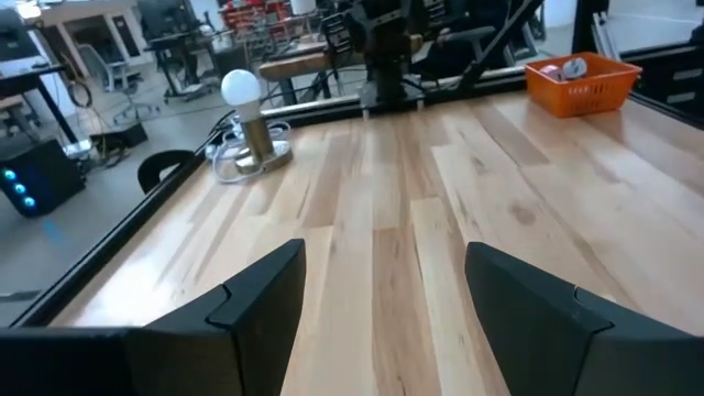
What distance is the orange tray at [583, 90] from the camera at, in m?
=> about 0.502 meters
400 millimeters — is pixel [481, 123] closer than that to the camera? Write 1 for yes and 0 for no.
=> 0
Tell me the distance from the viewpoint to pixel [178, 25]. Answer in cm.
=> about 411.0 centimeters
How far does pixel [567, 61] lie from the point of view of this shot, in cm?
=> about 59.1 centimeters
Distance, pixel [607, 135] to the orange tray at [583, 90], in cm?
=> about 8.6 centimeters
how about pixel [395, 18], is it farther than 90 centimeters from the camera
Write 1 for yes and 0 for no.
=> 0
